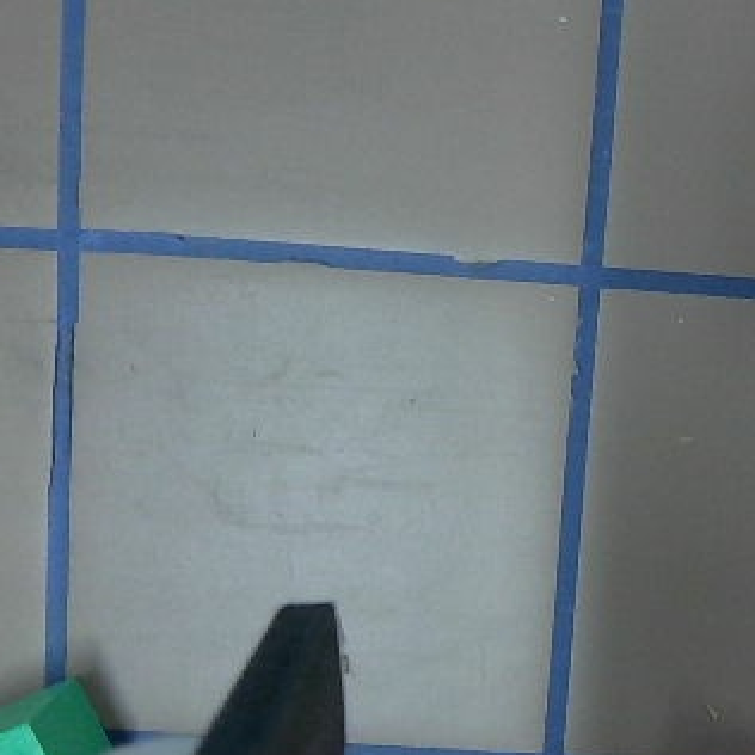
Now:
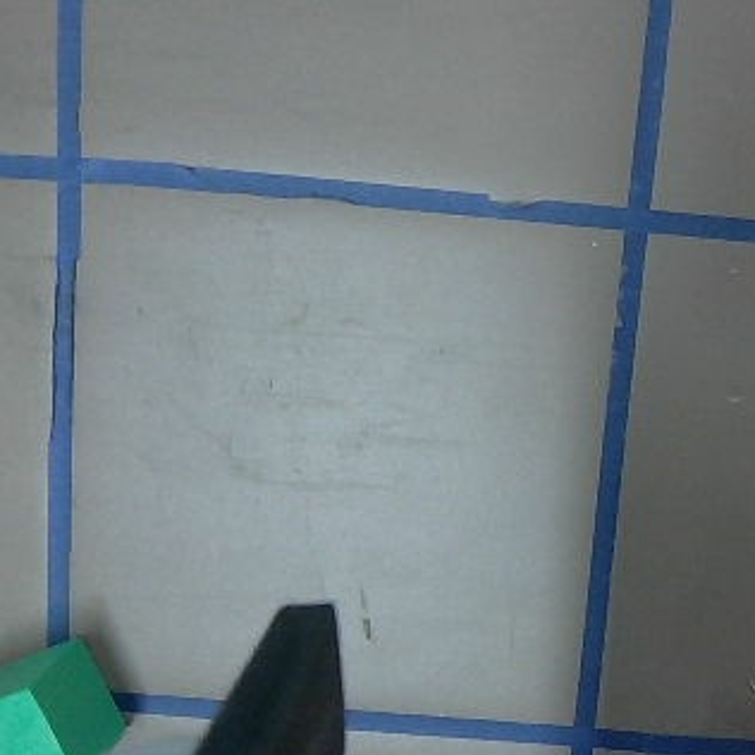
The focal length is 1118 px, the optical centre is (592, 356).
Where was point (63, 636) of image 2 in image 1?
[60, 676]
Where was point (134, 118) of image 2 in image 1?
[129, 192]
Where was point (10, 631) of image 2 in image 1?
[10, 673]
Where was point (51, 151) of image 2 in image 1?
[52, 224]
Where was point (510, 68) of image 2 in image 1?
[471, 141]
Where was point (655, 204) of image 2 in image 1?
[607, 261]
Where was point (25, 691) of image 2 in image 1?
[24, 726]
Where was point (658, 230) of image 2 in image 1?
[610, 285]
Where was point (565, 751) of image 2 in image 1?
out of view
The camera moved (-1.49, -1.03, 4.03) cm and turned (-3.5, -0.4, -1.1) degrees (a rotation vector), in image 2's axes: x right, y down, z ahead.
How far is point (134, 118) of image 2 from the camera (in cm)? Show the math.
Match in image 1: (129, 192)
Lens distortion: small
Without the rotation = (129, 192) rotated by (3.5, 0.4, 1.1) degrees = (137, 113)
Disparity in y = 113 - 118 = -5 px, too small to triangulate
Estimated depth ≈ 45.5 cm
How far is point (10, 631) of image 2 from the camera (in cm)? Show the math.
Match in image 1: (10, 673)
Lens distortion: small
Without the rotation = (10, 673) rotated by (3.5, 0.4, 1.1) degrees = (23, 589)
Disparity in y = 589 - 631 = -42 px
Pixels from centre = 589 - 356 = 233 px
Depth = (focal length · move down - pixels from centre · move ahead) / disparity = (1118 · (-1.03) - 233 · 4.03) / (-42) = (-1151.54 - 938.99) / (-42) = -2090.53 / (-42) = 49.8 cm
